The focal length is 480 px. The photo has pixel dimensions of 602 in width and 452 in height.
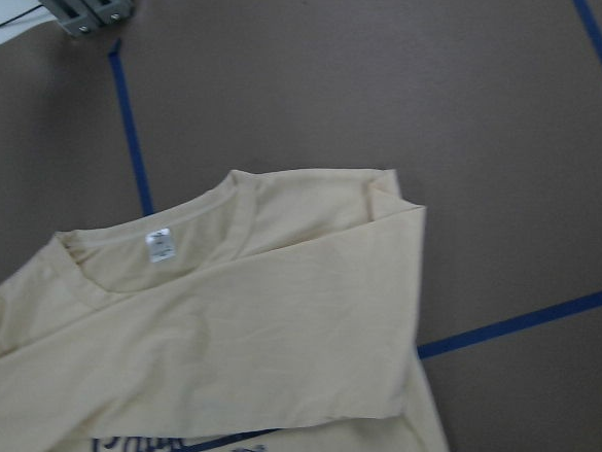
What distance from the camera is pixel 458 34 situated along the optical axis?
1.333 feet

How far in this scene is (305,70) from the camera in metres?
0.423

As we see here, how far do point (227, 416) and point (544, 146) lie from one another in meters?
0.329

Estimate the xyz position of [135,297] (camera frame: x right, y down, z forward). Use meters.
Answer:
(-0.141, 0.061, 0.406)

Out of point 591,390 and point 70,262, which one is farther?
point 70,262

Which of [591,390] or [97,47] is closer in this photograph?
[591,390]

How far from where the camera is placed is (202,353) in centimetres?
39.0

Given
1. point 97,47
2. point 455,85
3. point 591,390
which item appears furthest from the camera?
point 97,47

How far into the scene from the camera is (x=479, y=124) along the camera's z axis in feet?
1.278

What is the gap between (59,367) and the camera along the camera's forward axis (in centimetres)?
40.5

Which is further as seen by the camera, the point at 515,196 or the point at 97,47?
the point at 97,47

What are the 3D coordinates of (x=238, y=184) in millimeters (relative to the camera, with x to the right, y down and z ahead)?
(-54, -36, 412)

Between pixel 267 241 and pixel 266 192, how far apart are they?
43mm

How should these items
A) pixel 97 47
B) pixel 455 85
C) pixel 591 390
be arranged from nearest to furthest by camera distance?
pixel 591 390, pixel 455 85, pixel 97 47

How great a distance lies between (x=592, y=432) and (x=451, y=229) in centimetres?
17.5

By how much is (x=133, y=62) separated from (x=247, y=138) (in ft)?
0.460

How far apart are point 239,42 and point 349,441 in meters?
0.353

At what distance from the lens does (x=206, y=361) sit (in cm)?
38.8

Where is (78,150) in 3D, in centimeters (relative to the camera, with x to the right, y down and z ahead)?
(-20.6, -7.0, 44.3)

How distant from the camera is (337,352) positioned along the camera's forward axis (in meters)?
0.373

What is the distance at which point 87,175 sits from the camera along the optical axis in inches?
17.18

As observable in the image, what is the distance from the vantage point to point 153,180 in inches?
16.75

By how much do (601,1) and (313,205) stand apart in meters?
0.293
